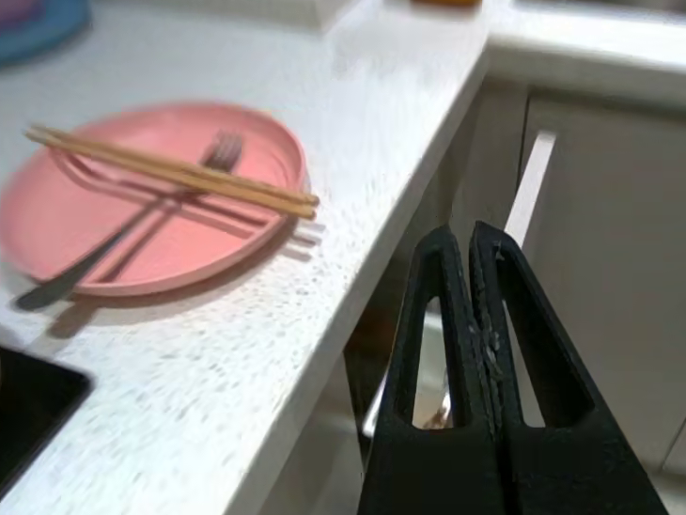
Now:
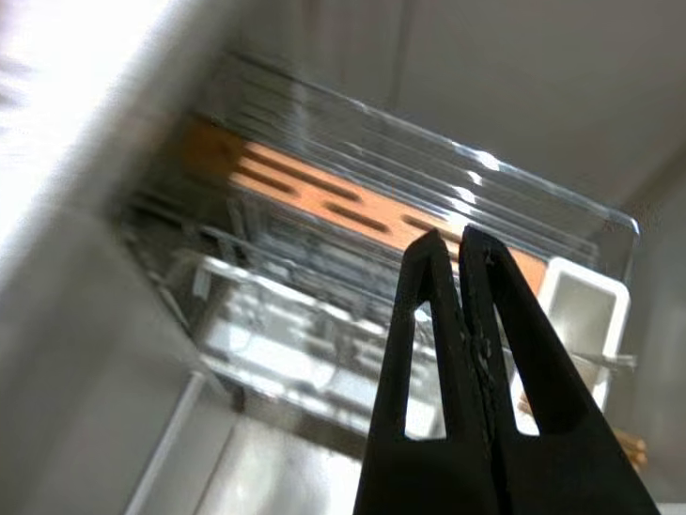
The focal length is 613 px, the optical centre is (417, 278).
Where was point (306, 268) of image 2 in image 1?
hidden
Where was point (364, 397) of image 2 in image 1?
out of view
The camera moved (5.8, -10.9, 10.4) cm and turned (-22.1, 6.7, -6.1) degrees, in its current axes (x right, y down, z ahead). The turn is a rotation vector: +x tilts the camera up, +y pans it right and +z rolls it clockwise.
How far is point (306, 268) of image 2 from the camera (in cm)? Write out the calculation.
Match in image 1: hidden, so can't triangulate
Depth by eye ≈ 64.0 cm
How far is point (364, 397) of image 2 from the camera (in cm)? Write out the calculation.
Match in image 1: out of view, so can't triangulate
Depth by eye ≈ 92.6 cm
